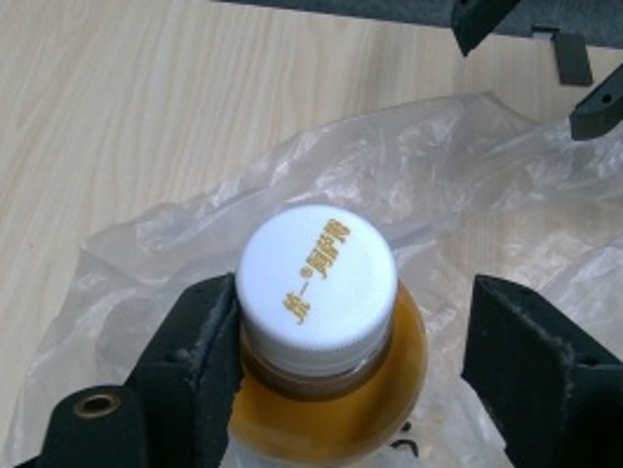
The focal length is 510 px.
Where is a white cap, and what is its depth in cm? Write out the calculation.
Location: (318, 266)
Opposite edges: (316, 205), (316, 375)
Apparent span = 375 − 205 = 170 px
Real span ≈ 2.7 cm
Distance = focal length × real span / apparent span = 510 × 2.7 / 170 = 8.1 cm
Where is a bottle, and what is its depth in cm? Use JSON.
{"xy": [332, 325], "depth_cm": 8.2}
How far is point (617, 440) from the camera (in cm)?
6.8
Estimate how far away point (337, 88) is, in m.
0.332
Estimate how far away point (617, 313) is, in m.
0.217
